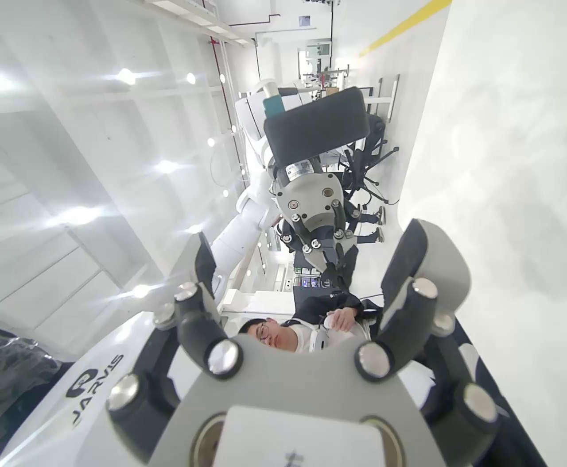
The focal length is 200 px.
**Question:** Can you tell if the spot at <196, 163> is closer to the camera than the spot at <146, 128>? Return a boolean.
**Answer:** false

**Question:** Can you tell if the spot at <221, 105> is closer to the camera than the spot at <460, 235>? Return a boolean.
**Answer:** false

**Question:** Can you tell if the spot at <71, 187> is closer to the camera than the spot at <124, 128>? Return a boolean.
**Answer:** true

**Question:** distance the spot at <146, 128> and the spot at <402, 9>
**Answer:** 15.3ft

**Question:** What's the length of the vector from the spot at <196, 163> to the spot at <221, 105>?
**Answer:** 6.9ft

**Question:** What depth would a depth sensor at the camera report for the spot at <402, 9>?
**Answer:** 7.0ft

